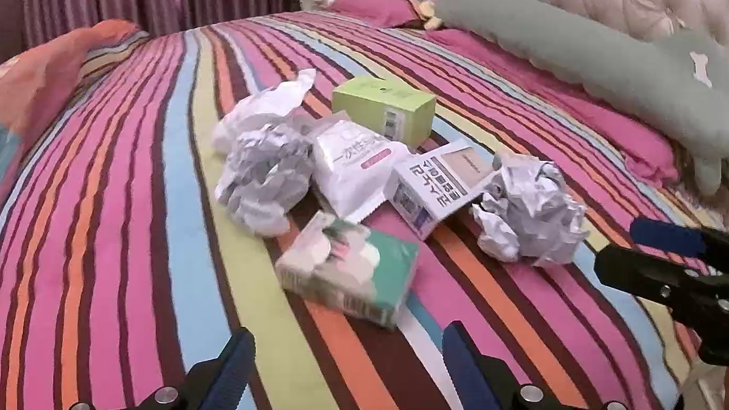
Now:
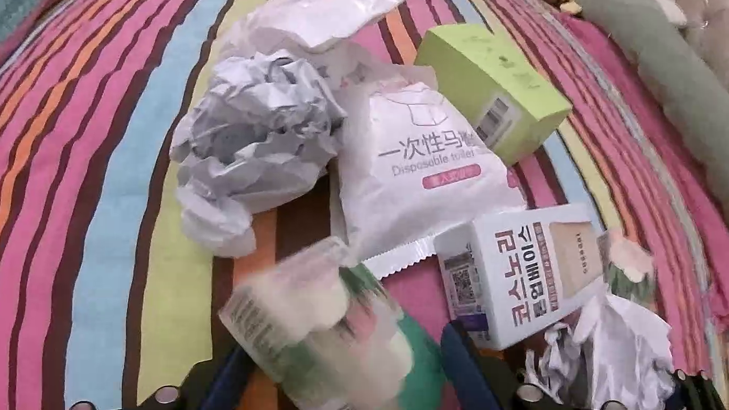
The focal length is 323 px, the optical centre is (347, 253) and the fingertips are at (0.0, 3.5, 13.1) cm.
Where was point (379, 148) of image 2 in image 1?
[331, 158]
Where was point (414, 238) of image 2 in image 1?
[370, 196]
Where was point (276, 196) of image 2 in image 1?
[291, 195]
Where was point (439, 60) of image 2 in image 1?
[346, 105]
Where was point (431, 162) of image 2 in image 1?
[362, 155]
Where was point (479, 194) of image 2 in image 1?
[396, 162]
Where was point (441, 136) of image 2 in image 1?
[361, 141]
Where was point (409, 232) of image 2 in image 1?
[365, 193]
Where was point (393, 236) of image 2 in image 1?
[357, 198]
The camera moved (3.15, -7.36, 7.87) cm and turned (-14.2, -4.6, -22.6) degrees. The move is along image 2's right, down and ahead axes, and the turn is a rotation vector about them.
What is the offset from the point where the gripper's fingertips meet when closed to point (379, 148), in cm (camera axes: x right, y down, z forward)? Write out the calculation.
In image 1: (331, 158)
Lens distortion: small
Corrected for the turn = (331, 158) rotated by (14.2, 4.6, 22.6) degrees = (415, 70)
Disparity in y = 70 − 148 = -78 px
Pixels from centre = 70 − 253 = -183 px
Depth = (focal length × move down − pixels from centre × move ahead) / disparity = (323 × (-7.36) − (-183) × 7.87) / (-78) = (-2377.28 − (-1440.21)) / (-78) = -937.07 / (-78) = 12.0 cm
Right of the camera ≈ 1.3 cm
Down from the camera ≈ -4.1 cm
From the fingertips = (right, down, depth) − fingertips = (1.3, -4.1, 12.0) − (0.0, 3.5, 13.1) = (1.3, -7.6, -1.1) cm
Would the fingertips close on that exact spot? no
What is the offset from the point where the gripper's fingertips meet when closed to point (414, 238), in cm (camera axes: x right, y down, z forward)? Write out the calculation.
In image 1: (370, 196)
Lens distortion: small
Corrected for the turn = (370, 196) rotated by (14.2, 4.6, 22.6) degrees = (437, 129)
Disparity in y = 129 − 238 = -109 px
Pixels from centre = 129 − 253 = -124 px
Depth = (focal length × move down − pixels from centre × move ahead) / disparity = (323 × (-7.36) − (-124) × 7.87) / (-109) = (-2377.28 − (-975.88)) / (-109) = -1401.4 / (-109) = 12.9 cm
Right of the camera = (x − centre x) × depth / focal length = (414 − 347) × 12.9 / 323 = 2.7 cm
Down from the camera = (y − centre y) × depth / focal length = (238 − 253) × 12.9 / 323 = -0.6 cm
From the fingertips = (right, down, depth) − fingertips = (2.7, -0.6, 12.9) − (0.0, 3.5, 13.1) = (2.7, -4.1, -0.2) cm
Would the fingertips close on that exact spot? no
